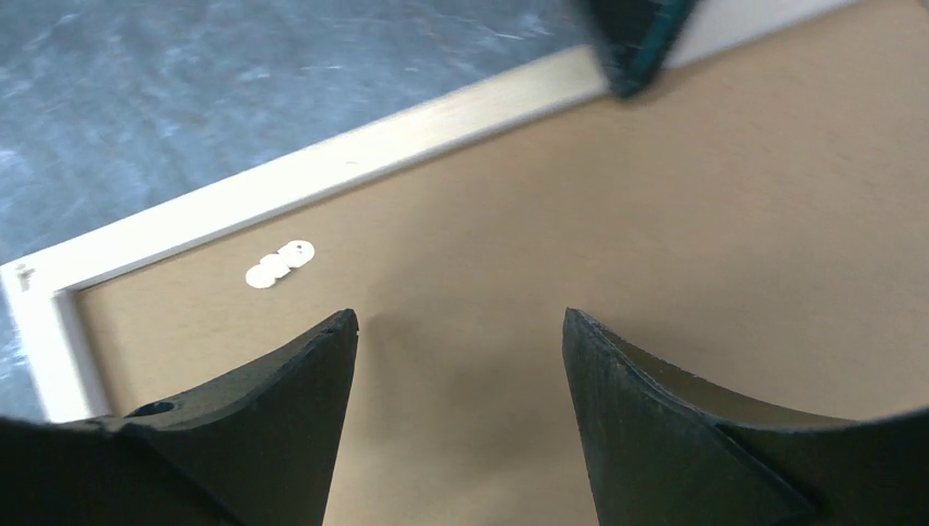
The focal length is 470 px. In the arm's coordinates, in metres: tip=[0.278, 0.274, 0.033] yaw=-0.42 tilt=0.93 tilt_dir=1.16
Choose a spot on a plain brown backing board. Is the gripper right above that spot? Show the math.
Plain brown backing board: at (708, 213)
Going straight down, the gripper lands at: (459, 315)
Error right in the picture ≈ 0.085 m
Error up in the picture ≈ 0.036 m
Picture right, in the arm's axes = (cos(yaw), sin(yaw)) = (cos(-0.42), sin(-0.42)) = (0.913, -0.408)
Picture up, in the arm's axes = (-sin(yaw), cos(yaw)) = (0.408, 0.913)
Move = error right × picture right + error up × picture up = 0.085 × (0.913, -0.408) + 0.036 × (0.408, 0.913) = (0.092, -0.002) m
New position = tip + move = (0.278, 0.274) + (0.092, -0.002) = (0.370, 0.272) m
Length of the move = √(0.092² + (-0.002)²) = 0.092 m
Lined up (within 0.02 m)? 0.092 ≥ 0.02, so no
